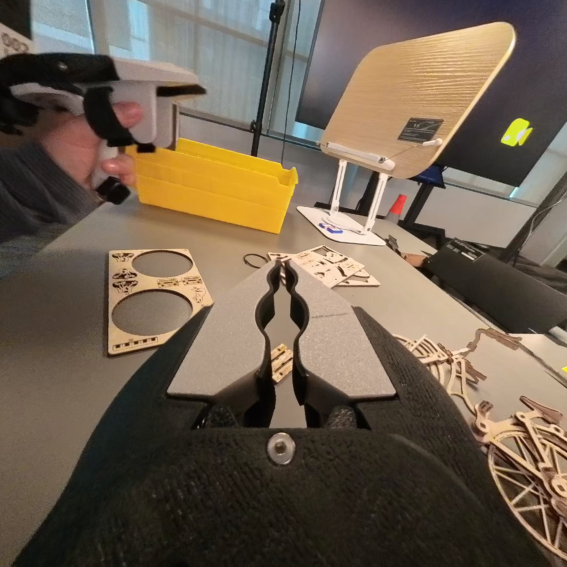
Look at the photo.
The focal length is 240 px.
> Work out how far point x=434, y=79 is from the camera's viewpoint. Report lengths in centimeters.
41.7 cm
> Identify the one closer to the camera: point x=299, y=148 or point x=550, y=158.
Point x=299, y=148
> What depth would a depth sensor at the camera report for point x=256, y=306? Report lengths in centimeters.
9.6 cm
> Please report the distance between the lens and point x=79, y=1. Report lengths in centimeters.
184.0 cm
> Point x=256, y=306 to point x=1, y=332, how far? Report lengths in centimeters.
21.3 cm
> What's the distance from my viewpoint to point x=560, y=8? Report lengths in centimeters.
116.8 cm
